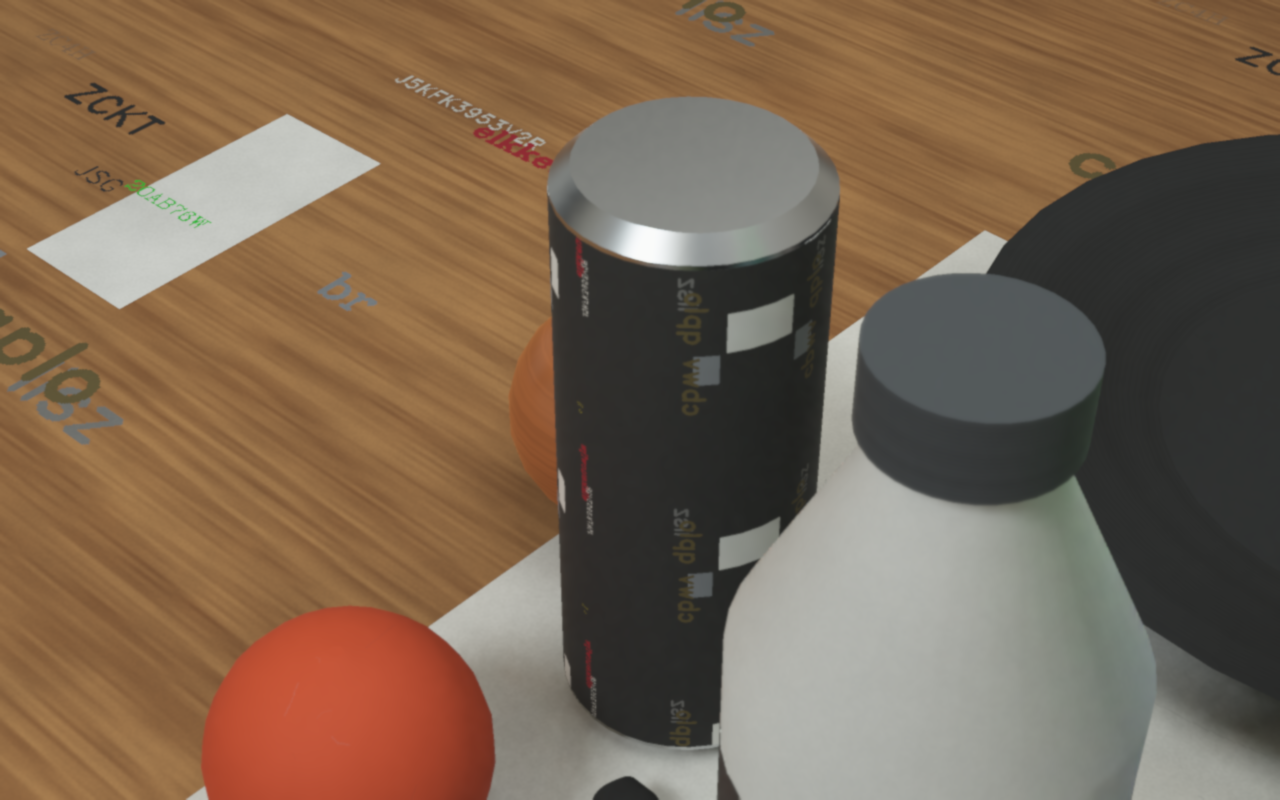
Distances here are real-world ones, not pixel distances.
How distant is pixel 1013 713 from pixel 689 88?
41.4cm

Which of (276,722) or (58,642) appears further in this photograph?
(58,642)

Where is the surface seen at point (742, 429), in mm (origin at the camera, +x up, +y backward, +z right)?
(-5, -364, 19)

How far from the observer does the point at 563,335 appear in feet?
1.204

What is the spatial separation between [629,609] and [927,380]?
0.168 metres

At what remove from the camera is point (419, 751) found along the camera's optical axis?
0.364m

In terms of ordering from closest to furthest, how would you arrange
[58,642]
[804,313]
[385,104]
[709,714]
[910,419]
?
[910,419], [804,313], [709,714], [58,642], [385,104]

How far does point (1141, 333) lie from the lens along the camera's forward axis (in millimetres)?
525

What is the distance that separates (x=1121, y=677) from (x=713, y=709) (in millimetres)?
160

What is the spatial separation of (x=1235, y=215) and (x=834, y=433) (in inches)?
5.65

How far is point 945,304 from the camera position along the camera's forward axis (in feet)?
0.817

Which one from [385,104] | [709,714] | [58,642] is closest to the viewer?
[709,714]

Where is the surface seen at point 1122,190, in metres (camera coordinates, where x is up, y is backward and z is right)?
(0.059, -0.558, 0.136)

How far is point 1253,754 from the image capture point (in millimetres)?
423

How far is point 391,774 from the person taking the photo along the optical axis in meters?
0.361

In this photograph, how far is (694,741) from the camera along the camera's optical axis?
417 mm

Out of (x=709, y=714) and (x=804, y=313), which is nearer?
(x=804, y=313)

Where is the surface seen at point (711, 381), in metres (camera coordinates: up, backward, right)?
(0.003, -0.355, 0.013)

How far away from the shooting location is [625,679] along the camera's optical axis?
16.11 inches

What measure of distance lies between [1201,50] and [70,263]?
37.0 centimetres

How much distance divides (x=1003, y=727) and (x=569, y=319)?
0.449 ft

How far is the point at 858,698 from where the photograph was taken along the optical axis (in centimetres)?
25.4
